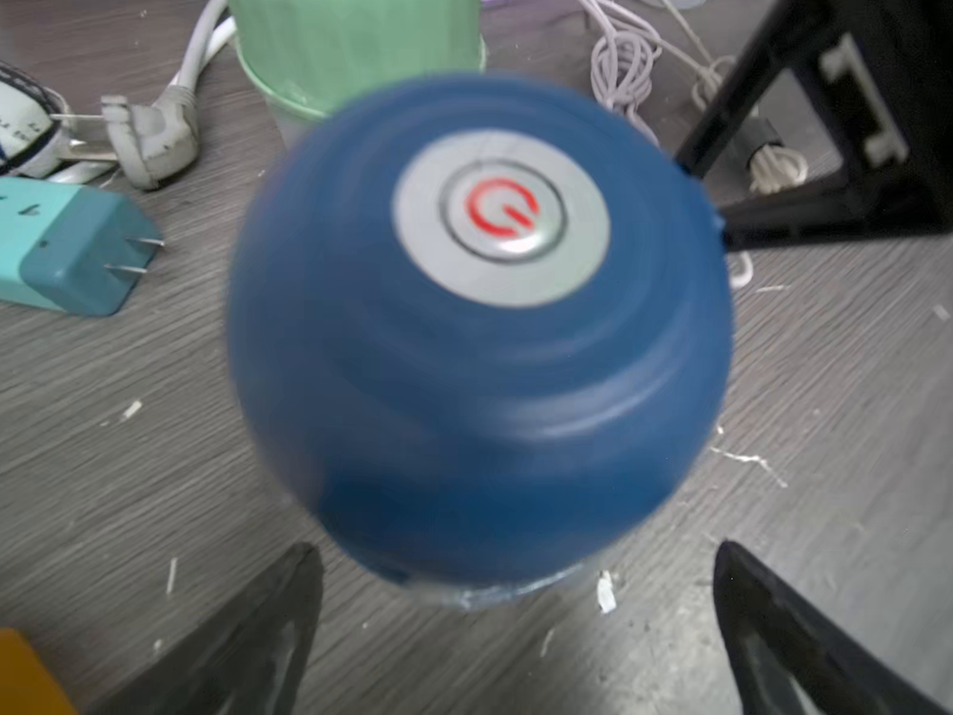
How much should the claw move across and up or down to aim at the small teal plug adapter? -> Left 15.7 centimeters, up 5.2 centimeters
How much does the wrist need to advance for the fingertips to be even with the small teal plug adapter? -> Around 7.5 centimeters
